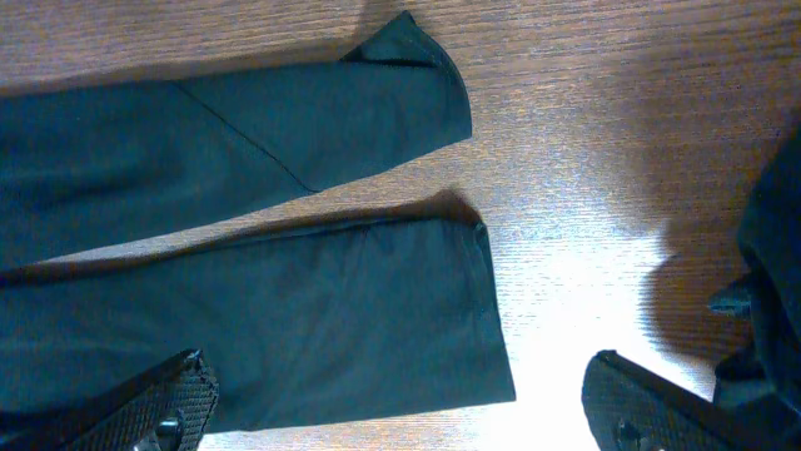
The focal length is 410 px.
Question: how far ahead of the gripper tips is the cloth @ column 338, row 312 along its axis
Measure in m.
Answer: 0.135 m

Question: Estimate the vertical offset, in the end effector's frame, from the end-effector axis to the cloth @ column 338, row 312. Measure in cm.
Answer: Down by 8.4 cm

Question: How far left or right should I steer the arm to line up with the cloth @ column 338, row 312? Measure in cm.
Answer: Left by 3.7 cm

